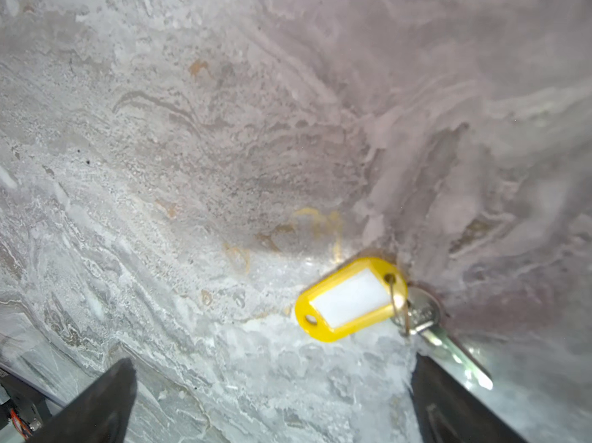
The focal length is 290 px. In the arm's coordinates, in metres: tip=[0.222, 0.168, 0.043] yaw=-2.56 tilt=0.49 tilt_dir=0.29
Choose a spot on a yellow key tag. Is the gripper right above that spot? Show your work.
Yellow key tag: pixel (349, 300)
Going straight down, the gripper lands at: (303, 313)
Error right in the picture ≈ 0.019 m
Error up in the picture ≈ 0.012 m
Picture right, in the arm's axes = (cos(yaw), sin(yaw)) = (cos(-2.56), sin(-2.56)) = (-0.836, -0.549)
Picture up, in the arm's axes = (-sin(yaw), cos(yaw)) = (0.549, -0.836)
Move = error right × picture right + error up × picture up = 0.019 × (-0.836, -0.549) + 0.012 × (0.549, -0.836) = (-0.009, -0.020) m
New position = tip + move = (0.222, 0.168) + (-0.009, -0.020) = (0.213, 0.148) m
Distance to move = √((-0.009)² + (-0.020)²) = 0.022 m
Lined up (within 0.02 m)? 0.022 ≥ 0.02, so no
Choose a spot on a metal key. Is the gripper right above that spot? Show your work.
Metal key: pixel (447, 345)
Going straight down, the gripper lands at: (303, 313)
Error right in the picture ≈ 0.053 m
Error up in the picture ≈ 0.005 m (as if seen from straight overhead; perspective puts the point's pixel below the landing spot)
Picture right, in the arm's axes = (cos(yaw), sin(yaw)) = (cos(-2.56), sin(-2.56)) = (-0.836, -0.549)
Picture up, in the arm's axes = (-sin(yaw), cos(yaw)) = (0.549, -0.836)
Move = error right × picture right + error up × picture up = 0.053 × (-0.836, -0.549) + 0.005 × (0.549, -0.836) = (-0.042, -0.033) m
New position = tip + move = (0.222, 0.168) + (-0.042, -0.033) = (0.180, 0.135) m
Distance to move = √((-0.042)² + (-0.033)²) = 0.053 m
Lined up (within 0.02 m)? 0.053 ≥ 0.02, so no
